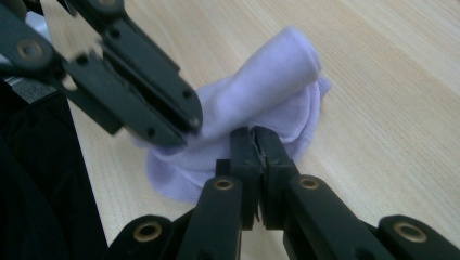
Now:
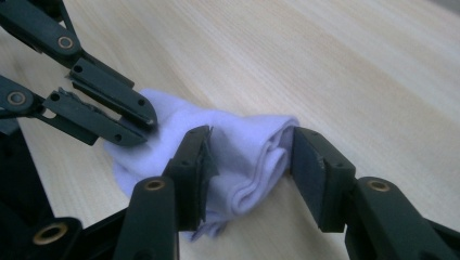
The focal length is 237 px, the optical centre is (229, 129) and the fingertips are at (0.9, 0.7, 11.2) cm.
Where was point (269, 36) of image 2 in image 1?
[334, 41]
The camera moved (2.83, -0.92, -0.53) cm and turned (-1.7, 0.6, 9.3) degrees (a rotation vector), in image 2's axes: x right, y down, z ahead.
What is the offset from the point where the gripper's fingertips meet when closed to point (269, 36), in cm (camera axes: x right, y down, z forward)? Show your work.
Same point in image 1: (334, 41)
Lens distortion: small
Without the rotation = (334, 41) rotated by (1.7, -0.6, -9.3) degrees = (316, 17)
Disparity in x = 316 − 269 = 47 px
Pixels from centre = 316 − 229 = 87 px
Depth = (focal length × move right − pixels from centre × move ahead) / disparity = (237 × 2.83 − 87 × (-0.53)) / 47 = (670.71 − (-46.11)) / 47 = 716.82 / 47 = 15.3 cm
Right of the camera = (x − centre x) × depth / focal length = (269 − 229) × 15.3 / 237 = 2.6 cm
Down from the camera = (y − centre y) × depth / focal length = (36 − 129) × 15.3 / 237 = -6.0 cm
From the fingertips = (right, down, depth) − fingertips = (2.6, -6.0, 15.3) − (0.9, 0.7, 11.2) = (1.7, -6.7, 4.1) cm
Would the fingertips close on that exact spot? no
